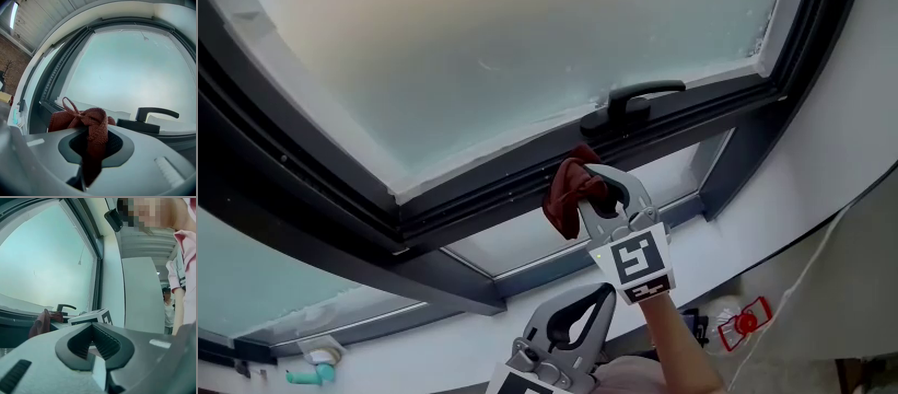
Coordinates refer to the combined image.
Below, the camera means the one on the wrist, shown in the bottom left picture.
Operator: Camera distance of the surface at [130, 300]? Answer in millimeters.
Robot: 671 mm.
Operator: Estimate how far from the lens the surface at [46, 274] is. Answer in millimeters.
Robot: 241 mm.
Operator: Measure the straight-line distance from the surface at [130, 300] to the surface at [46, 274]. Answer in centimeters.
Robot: 74.1 cm.
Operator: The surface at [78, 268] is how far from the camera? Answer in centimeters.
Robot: 48.7 cm.
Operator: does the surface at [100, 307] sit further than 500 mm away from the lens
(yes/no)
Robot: Yes.
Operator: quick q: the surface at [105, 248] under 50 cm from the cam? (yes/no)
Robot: No.
